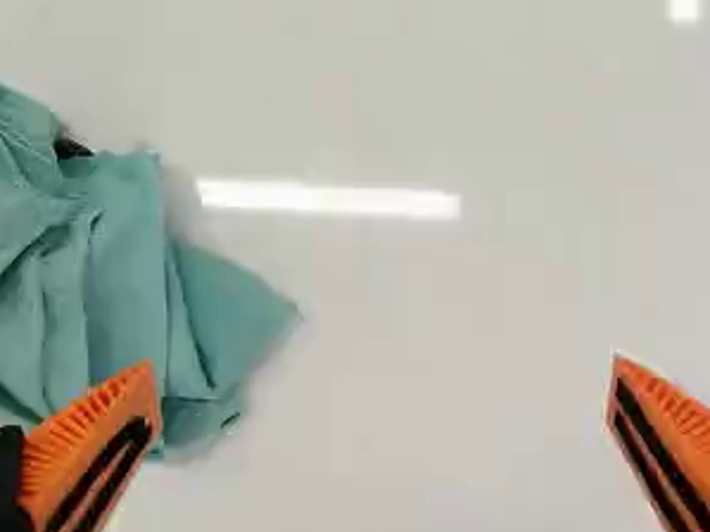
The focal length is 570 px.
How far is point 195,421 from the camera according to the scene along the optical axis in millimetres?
290

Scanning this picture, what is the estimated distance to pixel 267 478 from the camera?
11.58 inches

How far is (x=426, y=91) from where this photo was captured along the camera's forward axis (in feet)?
1.059

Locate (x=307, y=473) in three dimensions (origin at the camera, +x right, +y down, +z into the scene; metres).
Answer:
(-0.023, 0.106, 0.294)

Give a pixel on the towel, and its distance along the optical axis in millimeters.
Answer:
(22,252), 261 millimeters

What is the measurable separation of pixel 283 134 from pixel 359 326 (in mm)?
116

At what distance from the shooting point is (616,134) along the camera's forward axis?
316 mm

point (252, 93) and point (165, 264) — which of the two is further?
point (252, 93)

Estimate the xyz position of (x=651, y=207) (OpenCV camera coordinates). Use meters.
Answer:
(0.166, -0.032, 0.310)

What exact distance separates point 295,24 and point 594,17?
6.94 inches

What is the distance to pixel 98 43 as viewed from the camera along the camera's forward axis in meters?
0.331

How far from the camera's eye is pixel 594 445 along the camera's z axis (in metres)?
0.292

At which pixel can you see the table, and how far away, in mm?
[497,134], 318 mm

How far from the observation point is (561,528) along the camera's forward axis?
11.40 inches

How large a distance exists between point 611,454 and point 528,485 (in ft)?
0.151

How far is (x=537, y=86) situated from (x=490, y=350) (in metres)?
0.154

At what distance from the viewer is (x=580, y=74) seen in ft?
1.054
